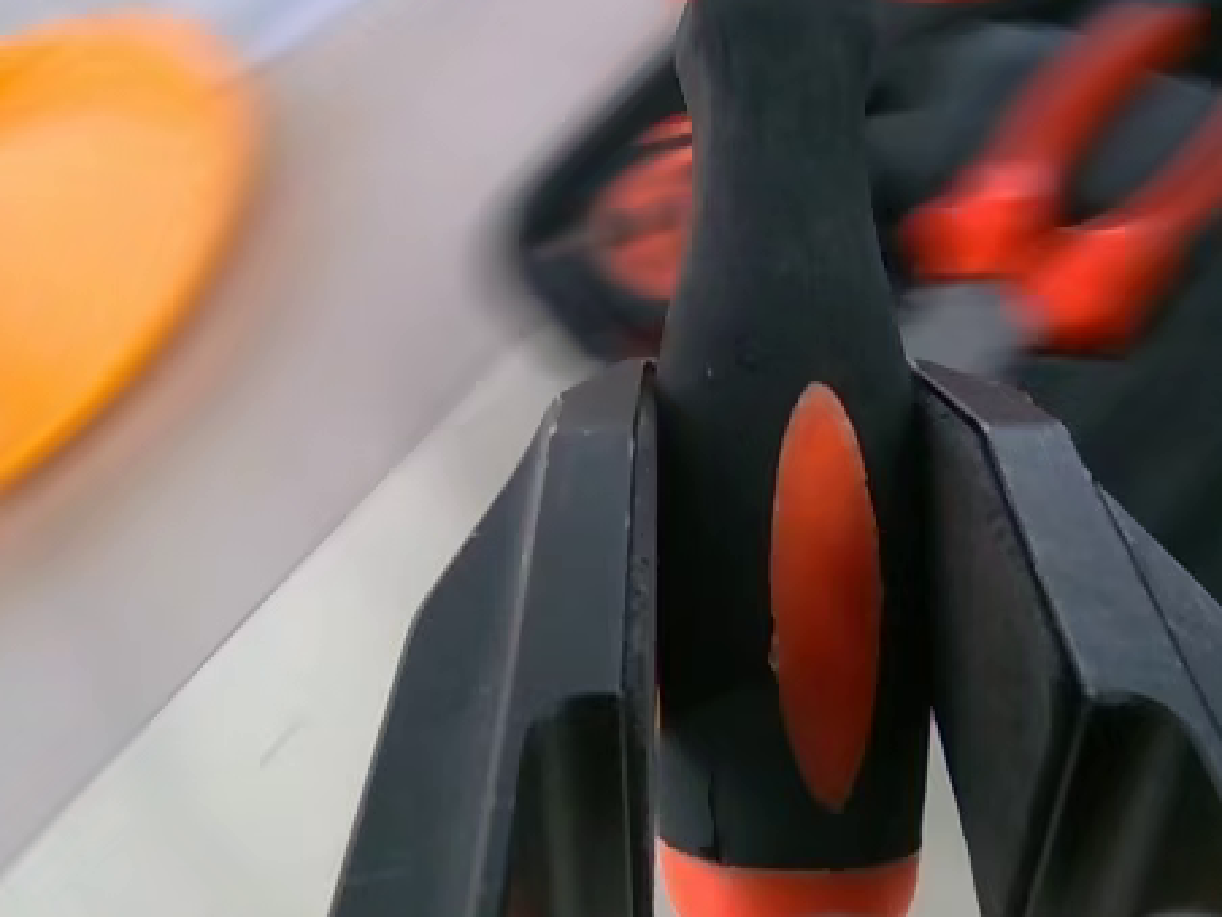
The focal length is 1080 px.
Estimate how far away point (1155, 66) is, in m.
0.234
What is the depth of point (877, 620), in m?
0.078
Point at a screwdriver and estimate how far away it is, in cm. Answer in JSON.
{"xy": [790, 677], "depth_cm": 7.6}
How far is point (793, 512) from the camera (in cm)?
7.7
